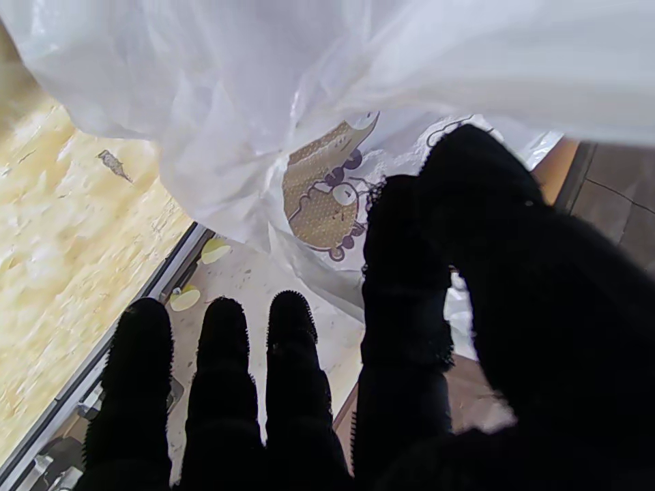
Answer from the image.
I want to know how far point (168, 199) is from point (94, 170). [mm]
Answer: 143 mm
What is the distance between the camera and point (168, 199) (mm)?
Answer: 382 mm
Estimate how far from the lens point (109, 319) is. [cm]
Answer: 45.2 cm
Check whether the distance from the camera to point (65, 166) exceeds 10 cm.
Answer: yes
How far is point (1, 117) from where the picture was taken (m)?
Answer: 0.158 m
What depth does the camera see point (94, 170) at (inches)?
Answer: 9.4 in
